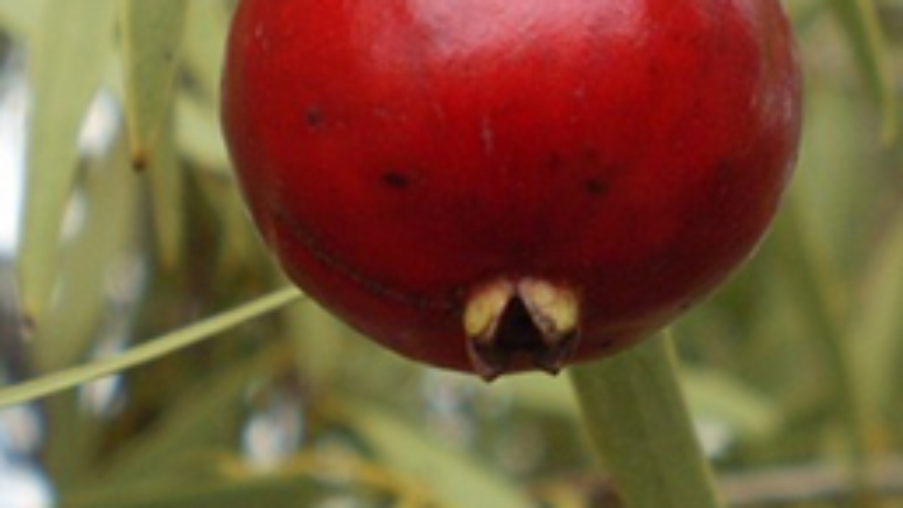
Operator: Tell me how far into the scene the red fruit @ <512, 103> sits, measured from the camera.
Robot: approximately 13.5 cm
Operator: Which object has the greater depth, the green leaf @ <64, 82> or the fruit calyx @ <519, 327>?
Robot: the green leaf
